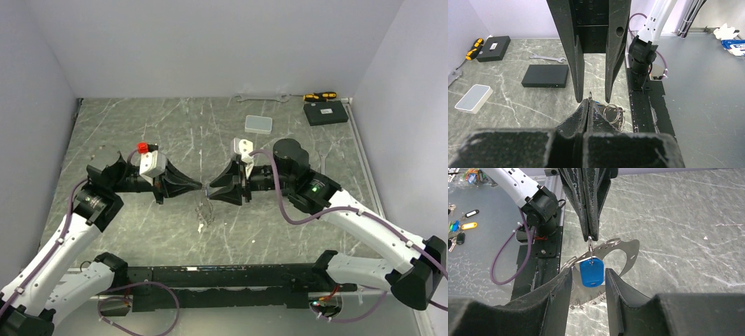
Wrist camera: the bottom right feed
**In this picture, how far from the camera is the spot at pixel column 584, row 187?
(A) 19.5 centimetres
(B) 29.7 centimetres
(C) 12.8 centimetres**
(C) 12.8 centimetres

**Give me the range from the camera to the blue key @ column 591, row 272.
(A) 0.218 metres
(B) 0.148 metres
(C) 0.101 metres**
(B) 0.148 metres

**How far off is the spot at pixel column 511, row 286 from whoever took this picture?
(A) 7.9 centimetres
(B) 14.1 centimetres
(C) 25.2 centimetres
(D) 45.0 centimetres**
(D) 45.0 centimetres

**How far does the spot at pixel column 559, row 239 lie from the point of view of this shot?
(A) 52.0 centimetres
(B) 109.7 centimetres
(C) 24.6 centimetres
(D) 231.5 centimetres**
(A) 52.0 centimetres

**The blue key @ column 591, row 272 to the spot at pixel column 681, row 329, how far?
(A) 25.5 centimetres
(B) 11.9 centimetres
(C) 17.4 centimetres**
(B) 11.9 centimetres

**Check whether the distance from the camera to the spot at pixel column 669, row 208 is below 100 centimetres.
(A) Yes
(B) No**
(A) Yes

